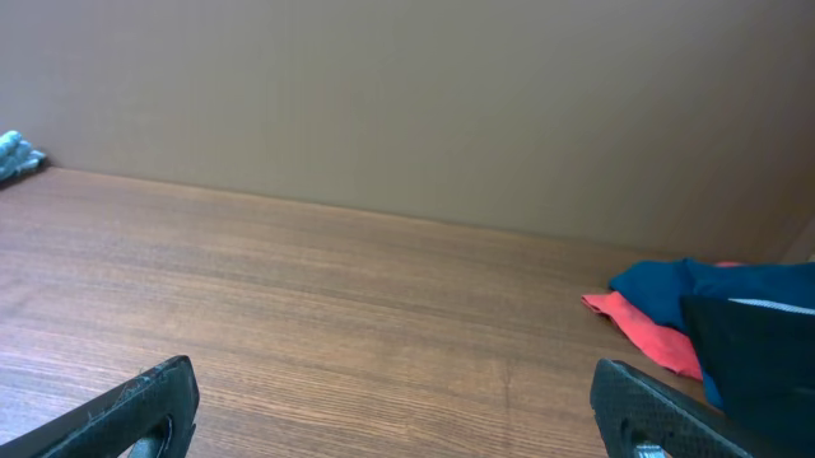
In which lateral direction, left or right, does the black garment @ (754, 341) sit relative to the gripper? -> Right.
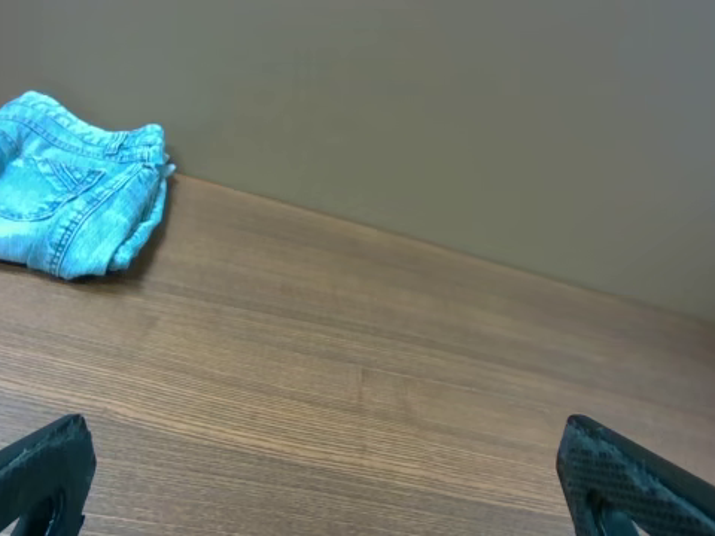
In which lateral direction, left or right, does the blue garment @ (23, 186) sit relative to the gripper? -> Left.
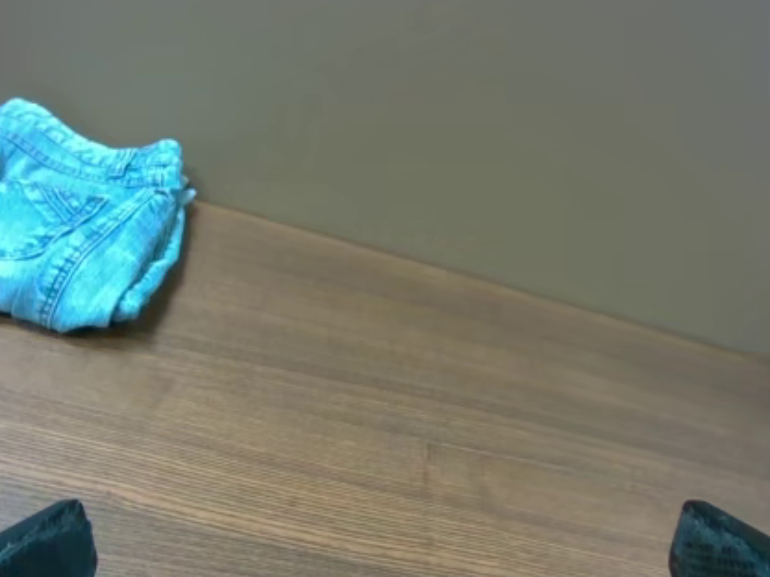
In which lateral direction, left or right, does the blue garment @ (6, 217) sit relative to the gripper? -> Left.
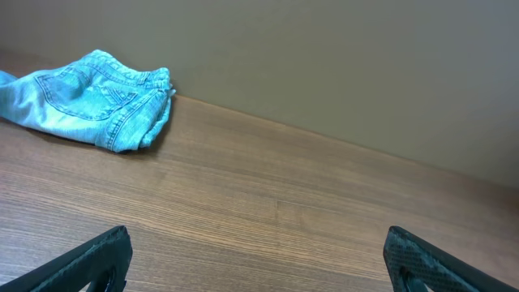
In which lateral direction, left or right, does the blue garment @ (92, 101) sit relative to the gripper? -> Left.
